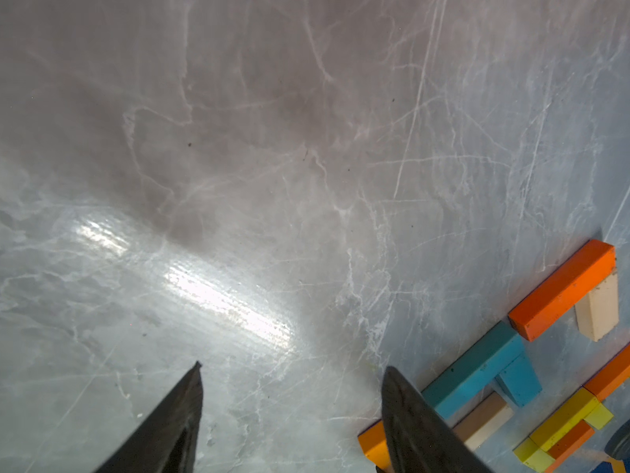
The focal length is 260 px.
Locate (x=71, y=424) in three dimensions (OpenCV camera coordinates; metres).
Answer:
(-0.129, 0.093, 0.131)

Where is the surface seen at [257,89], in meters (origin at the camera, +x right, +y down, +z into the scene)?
(-0.024, -0.055, 0.104)

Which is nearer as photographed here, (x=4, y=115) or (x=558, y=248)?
(x=4, y=115)

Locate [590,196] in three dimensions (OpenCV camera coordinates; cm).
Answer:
(20.4, -2.8, 21.4)

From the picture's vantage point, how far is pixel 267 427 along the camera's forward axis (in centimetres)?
18.6

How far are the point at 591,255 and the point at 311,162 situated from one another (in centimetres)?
24.7

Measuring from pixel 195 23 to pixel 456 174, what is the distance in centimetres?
14.5

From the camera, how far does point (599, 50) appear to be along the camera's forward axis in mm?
161

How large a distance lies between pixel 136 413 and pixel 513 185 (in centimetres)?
26.0

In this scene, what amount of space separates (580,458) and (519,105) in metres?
0.670

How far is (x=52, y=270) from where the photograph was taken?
10.1 centimetres

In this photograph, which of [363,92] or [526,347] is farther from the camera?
[526,347]

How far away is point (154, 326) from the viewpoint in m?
0.127

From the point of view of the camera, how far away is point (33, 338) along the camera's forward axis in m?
0.108

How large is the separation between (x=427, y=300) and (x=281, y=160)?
5.53 inches

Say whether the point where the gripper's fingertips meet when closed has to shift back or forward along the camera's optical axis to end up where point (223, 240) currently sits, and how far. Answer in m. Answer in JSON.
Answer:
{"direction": "forward", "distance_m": 0.027}

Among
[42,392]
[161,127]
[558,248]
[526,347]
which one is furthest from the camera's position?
[526,347]

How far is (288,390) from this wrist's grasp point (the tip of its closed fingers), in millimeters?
97

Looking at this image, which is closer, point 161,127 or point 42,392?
point 161,127

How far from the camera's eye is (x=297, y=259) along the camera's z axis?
142 mm

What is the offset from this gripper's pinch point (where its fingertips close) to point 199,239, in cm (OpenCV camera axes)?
(-4.6, -4.8, 2.3)

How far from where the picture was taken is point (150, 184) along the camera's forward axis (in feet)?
0.337

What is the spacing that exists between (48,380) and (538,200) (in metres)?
0.303

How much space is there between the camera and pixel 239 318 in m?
0.143

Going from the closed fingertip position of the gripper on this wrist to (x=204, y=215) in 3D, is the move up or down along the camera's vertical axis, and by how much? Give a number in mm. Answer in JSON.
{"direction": "up", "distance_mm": 58}

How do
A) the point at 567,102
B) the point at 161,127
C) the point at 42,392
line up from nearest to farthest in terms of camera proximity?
the point at 161,127
the point at 42,392
the point at 567,102

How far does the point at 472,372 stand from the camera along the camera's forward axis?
227 millimetres
